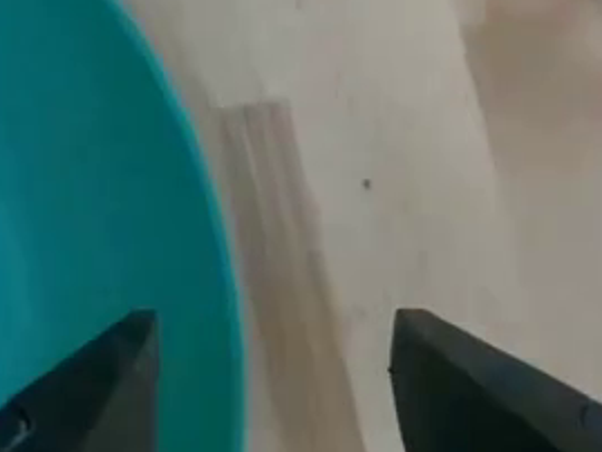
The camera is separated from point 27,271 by 6.6 inches.
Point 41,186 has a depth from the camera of 6.5 inches.
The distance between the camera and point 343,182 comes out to 6.9 inches.
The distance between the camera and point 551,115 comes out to 7.0 inches.
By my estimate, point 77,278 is 6.5 inches from the camera.
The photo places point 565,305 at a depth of 6.9 inches.
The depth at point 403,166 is 6.9 inches.
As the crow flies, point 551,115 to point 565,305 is 1.8 inches.
